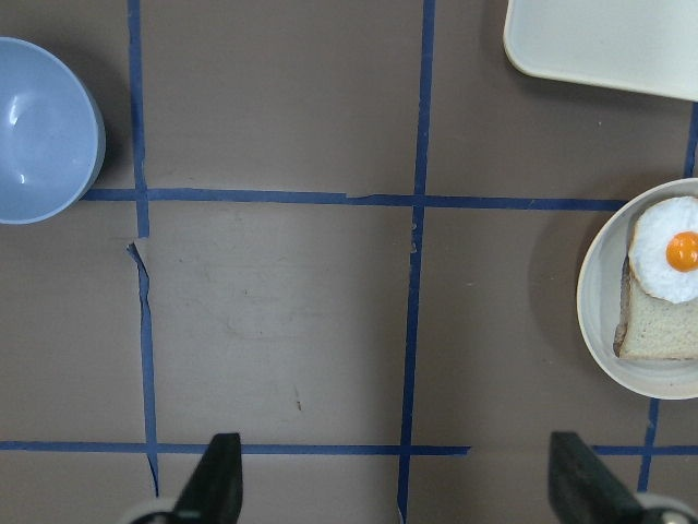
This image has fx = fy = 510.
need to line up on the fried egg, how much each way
Right by 25.2 centimeters, up by 3.5 centimeters.

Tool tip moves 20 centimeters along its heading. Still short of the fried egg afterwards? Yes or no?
Yes.

